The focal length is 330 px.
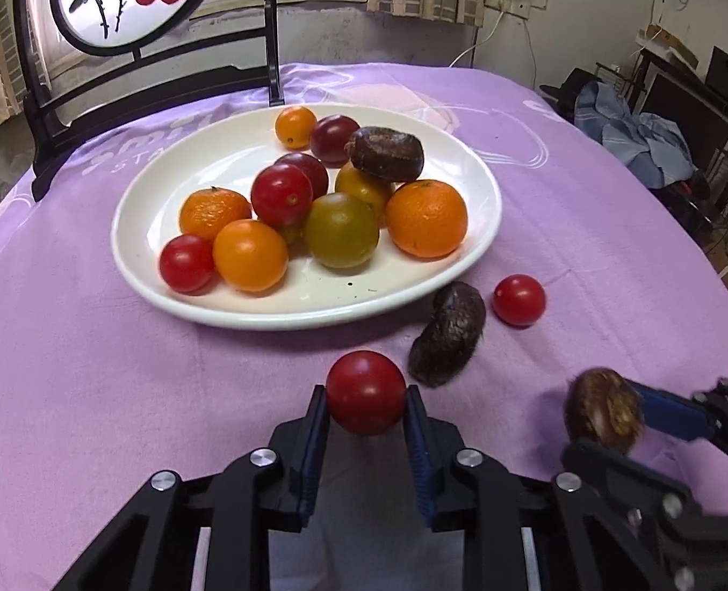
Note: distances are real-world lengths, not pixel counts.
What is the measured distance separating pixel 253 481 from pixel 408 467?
7.7cm

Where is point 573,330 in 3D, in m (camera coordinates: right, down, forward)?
(0.127, 0.019, 0.170)

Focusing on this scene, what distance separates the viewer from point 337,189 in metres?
0.189

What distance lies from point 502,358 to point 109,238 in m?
0.282

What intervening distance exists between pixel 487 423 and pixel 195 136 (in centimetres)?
30.0

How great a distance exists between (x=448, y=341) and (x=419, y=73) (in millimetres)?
483

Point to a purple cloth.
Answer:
[48,364]

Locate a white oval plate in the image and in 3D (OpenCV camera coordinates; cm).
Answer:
(166,278), at (-9.7, -0.9, 14.2)

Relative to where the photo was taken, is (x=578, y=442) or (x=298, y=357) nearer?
(x=578, y=442)

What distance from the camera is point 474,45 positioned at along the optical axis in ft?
2.746

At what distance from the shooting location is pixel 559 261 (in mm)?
205

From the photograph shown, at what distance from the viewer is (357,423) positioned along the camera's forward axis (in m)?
0.104

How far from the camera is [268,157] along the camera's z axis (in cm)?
25.5

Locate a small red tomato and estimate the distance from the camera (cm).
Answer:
[519,301], 15.8 cm

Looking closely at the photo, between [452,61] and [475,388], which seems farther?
[452,61]

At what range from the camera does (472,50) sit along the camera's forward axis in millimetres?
849

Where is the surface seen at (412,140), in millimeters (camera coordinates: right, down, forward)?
(26, -84, 164)

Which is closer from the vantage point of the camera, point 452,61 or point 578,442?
point 578,442

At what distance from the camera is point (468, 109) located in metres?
0.350

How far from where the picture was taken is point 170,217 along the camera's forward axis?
0.201 m
